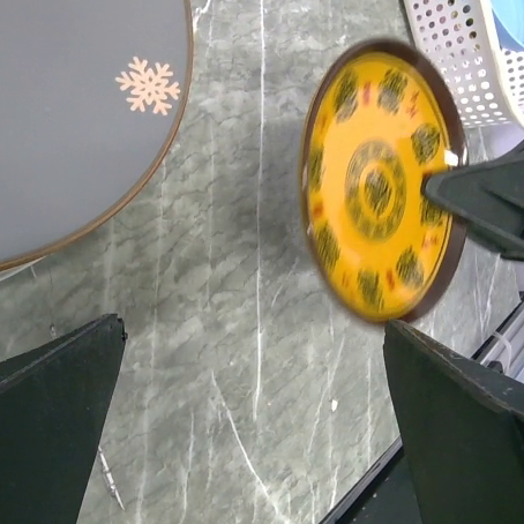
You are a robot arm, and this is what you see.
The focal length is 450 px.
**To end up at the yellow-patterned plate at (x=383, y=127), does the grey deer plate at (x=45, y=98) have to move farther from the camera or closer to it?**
farther

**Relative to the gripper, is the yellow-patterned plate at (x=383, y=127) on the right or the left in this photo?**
right

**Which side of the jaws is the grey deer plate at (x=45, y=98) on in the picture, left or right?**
left

